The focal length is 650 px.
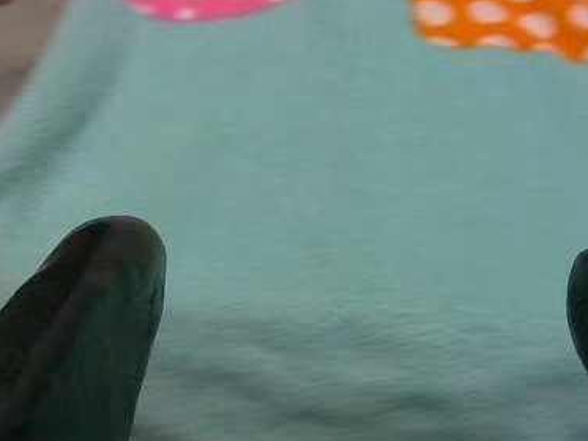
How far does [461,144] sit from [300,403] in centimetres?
12.3

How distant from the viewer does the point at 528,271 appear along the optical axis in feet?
0.728

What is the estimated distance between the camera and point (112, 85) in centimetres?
26.3

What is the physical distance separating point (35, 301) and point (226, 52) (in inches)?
8.85

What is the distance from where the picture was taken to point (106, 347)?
3.01 inches

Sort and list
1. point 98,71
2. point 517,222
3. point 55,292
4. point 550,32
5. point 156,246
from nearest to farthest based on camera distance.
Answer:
point 55,292, point 156,246, point 517,222, point 98,71, point 550,32

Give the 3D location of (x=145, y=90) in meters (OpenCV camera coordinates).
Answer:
(-0.060, -0.053, 0.263)

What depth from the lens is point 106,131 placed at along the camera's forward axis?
248 mm

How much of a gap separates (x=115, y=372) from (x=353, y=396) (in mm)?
138

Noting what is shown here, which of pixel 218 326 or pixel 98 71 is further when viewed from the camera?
pixel 98 71

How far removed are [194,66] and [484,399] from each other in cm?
17.6

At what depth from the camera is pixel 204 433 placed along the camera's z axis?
0.216m

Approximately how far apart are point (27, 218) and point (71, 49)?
8.2cm

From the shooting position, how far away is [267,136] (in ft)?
0.827

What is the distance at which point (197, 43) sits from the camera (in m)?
0.284

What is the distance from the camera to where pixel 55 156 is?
9.30 inches

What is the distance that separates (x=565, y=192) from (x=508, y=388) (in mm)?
86

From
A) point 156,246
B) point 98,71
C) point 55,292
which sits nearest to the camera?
point 55,292

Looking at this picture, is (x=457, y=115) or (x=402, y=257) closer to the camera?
(x=402, y=257)

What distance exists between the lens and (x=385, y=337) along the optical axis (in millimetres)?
207

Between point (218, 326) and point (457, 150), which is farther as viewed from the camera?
point (457, 150)

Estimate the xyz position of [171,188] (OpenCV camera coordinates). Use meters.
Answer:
(-0.044, -0.012, 0.234)

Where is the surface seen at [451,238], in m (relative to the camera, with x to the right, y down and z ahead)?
(0.057, 0.007, 0.228)
